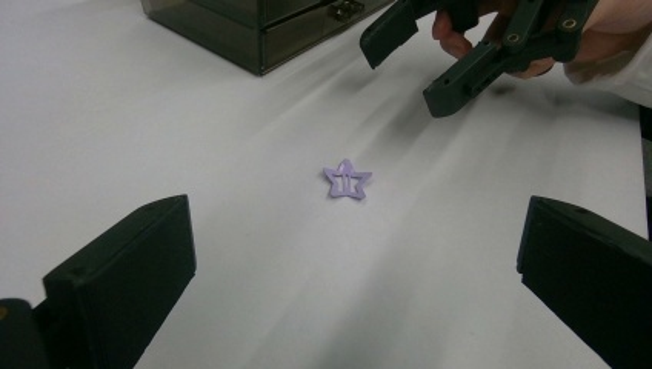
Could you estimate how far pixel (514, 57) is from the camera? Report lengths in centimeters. 16.8 centimeters
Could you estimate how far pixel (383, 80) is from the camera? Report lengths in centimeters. 27.1 centimeters
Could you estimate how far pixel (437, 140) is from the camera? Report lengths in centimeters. 23.1 centimeters
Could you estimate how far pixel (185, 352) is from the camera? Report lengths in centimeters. 12.8 centimeters
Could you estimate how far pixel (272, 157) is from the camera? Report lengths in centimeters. 20.0 centimeters
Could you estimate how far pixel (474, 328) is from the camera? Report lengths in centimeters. 15.0 centimeters
